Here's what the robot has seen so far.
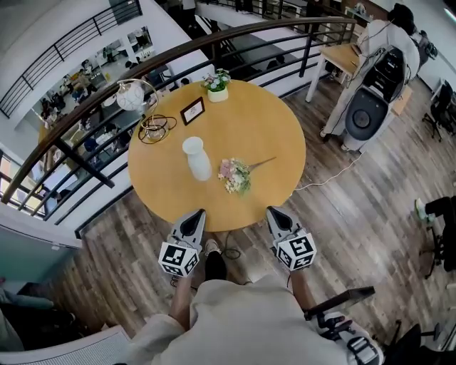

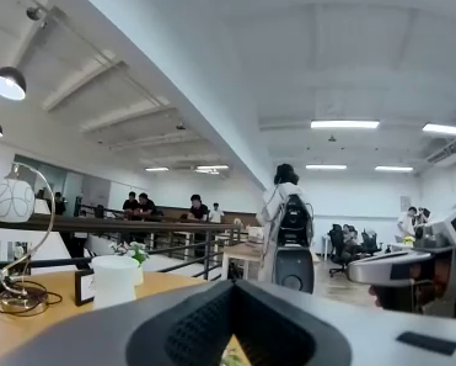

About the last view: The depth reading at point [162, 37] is 4ft.
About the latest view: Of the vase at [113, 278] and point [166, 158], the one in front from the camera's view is the vase at [113, 278].
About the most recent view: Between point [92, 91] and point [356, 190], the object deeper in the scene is point [356, 190].
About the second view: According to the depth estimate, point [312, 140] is 15ft from the camera.
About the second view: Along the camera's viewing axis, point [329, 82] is 9ft out.
